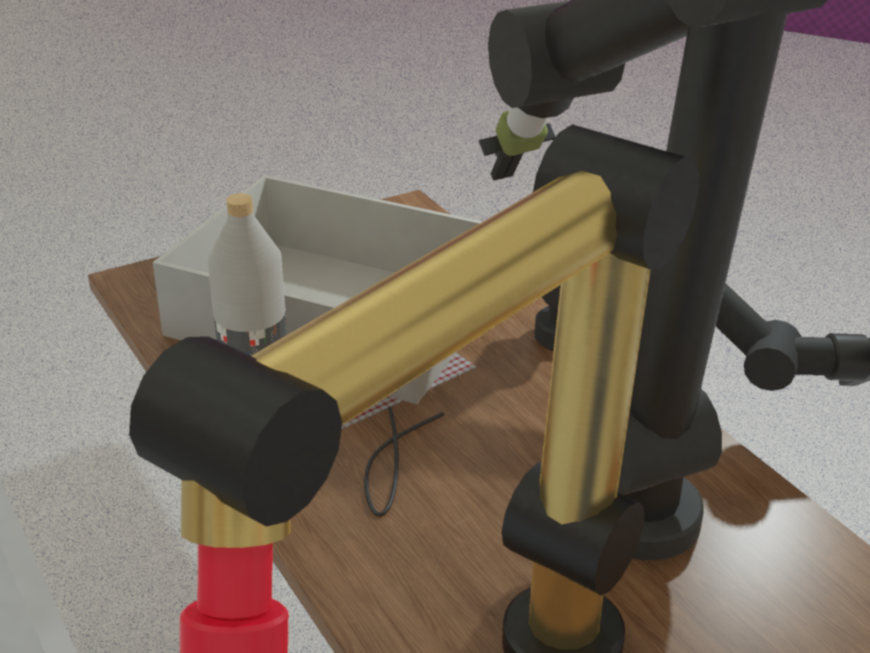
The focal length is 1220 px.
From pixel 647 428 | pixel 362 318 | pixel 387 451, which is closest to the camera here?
pixel 362 318

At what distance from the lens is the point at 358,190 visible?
3607 millimetres

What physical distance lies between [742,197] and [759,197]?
8.373ft

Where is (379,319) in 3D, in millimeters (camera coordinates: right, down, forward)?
(-38, -5, 835)

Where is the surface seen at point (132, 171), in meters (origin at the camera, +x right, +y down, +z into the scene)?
(-0.920, -0.471, 3.701)

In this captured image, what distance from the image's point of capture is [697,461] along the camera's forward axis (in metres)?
1.325

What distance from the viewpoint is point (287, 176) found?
367.9 centimetres

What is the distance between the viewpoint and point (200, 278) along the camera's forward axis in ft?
5.431

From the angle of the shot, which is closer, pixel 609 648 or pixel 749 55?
pixel 749 55

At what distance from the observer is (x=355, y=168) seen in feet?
12.228

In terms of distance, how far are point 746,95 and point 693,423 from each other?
1.307 feet

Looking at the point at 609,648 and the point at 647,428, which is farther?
the point at 647,428

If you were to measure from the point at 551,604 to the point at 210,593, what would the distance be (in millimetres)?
477

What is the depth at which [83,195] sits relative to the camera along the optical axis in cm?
356.6

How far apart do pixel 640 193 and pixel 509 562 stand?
56.7cm

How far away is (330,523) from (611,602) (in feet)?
1.128

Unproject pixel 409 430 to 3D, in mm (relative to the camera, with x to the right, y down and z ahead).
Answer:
(-32, 133, 1556)

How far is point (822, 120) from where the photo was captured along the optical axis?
406.3cm

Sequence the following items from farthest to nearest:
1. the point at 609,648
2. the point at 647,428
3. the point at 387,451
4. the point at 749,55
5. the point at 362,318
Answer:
the point at 387,451 → the point at 647,428 → the point at 609,648 → the point at 749,55 → the point at 362,318

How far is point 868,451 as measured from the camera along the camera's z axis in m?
2.592

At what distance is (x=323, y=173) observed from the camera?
3696mm

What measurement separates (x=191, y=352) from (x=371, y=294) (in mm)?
133
